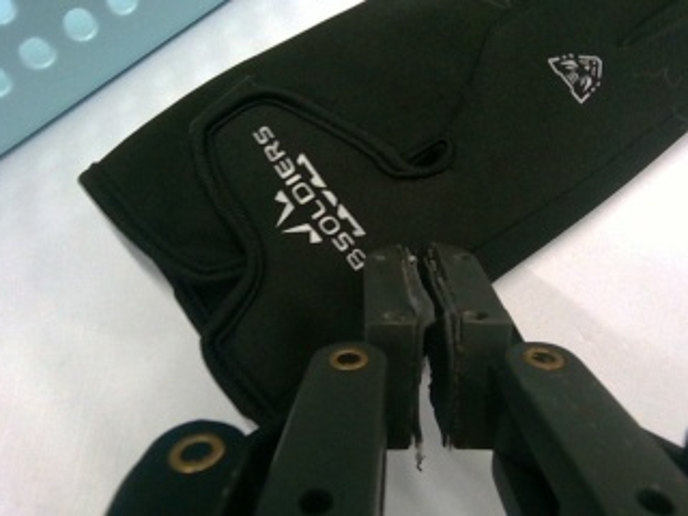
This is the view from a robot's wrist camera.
The camera is separated from the spot at (469, 349) by 73 millimeters.
Looking through the camera, the spot at (334, 327) is about 92 millimeters away.
Looking at the spot at (345, 274) and the spot at (84, 366), what sits nearer the lens is the spot at (345, 274).
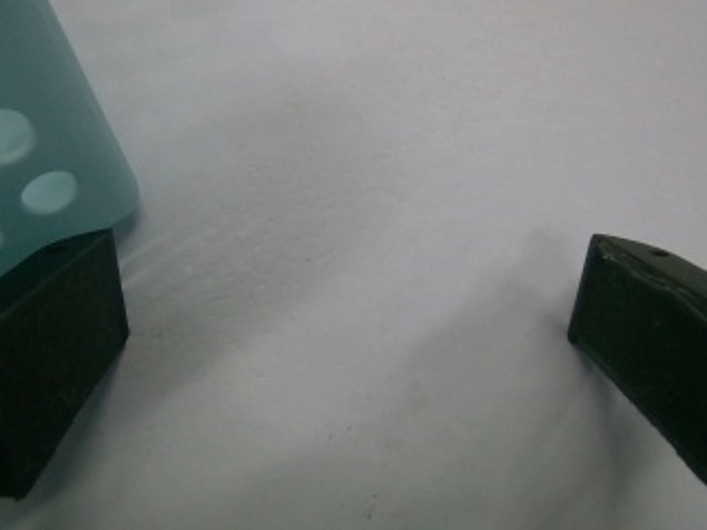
The camera is separated from the spot at (115, 458) by 80 millimeters.
Looking through the camera, the spot at (361, 506) is about 81 millimeters away.
Looking at the spot at (107, 32) and the spot at (442, 407), what sits nearer the lens is the spot at (442, 407).
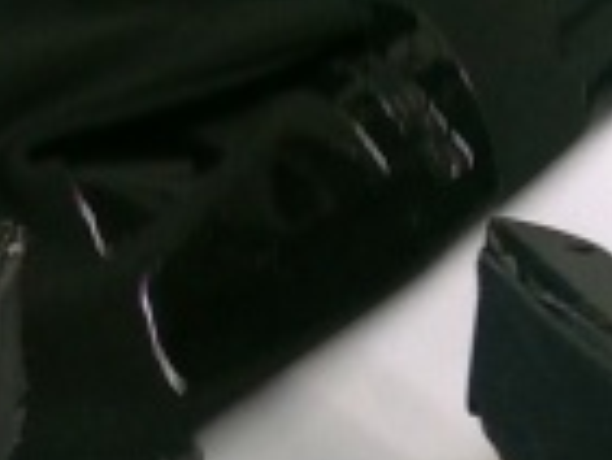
The camera is separated from the spot at (436, 388) by 148 millimeters.
Looking through the camera, the spot at (388, 136) is about 153 millimeters away.
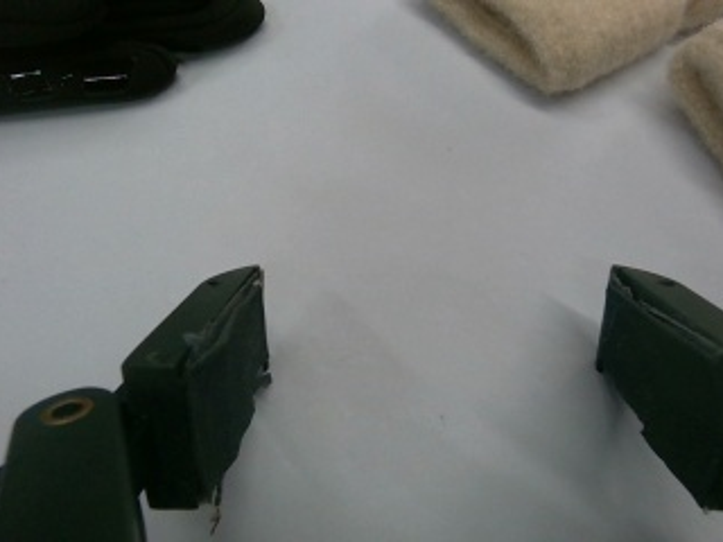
The camera is separated from the spot at (590, 443) by 97 millimeters.
Looking through the camera, the spot at (466, 98) is about 144 millimeters away.
